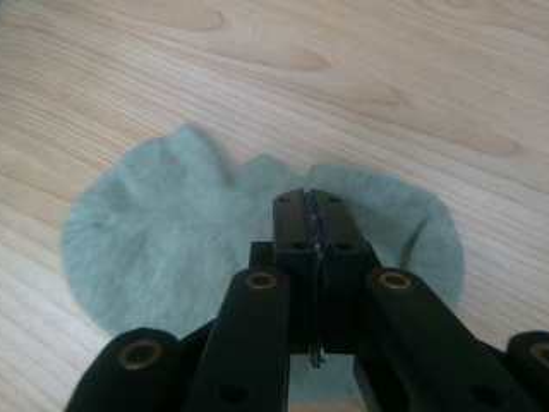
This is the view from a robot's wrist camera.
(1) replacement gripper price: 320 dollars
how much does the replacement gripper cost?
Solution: 320 dollars
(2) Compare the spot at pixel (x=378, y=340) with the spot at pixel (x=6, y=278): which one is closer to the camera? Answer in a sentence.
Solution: Looking at the spot at pixel (x=378, y=340) and the spot at pixel (x=6, y=278), the camera sits closer to the spot at pixel (x=378, y=340).
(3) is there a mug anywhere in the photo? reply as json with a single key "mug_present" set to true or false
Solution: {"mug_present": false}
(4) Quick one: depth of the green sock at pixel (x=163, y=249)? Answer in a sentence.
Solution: The green sock at pixel (x=163, y=249) sits 0.133m from the camera.
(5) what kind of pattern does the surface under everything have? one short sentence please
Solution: it has a light wood grain pattern with streaks and swirls.
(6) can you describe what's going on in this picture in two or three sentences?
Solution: a black gripper with its jaws closed reaches in from the bottom of the view. behind and beneath it, a pale grey-green sock lies on a light wood-look surface. nothing else is on the surface in view.
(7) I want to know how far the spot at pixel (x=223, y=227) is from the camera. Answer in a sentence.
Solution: The spot at pixel (x=223, y=227) lies at roughly 0.133m from the camera.
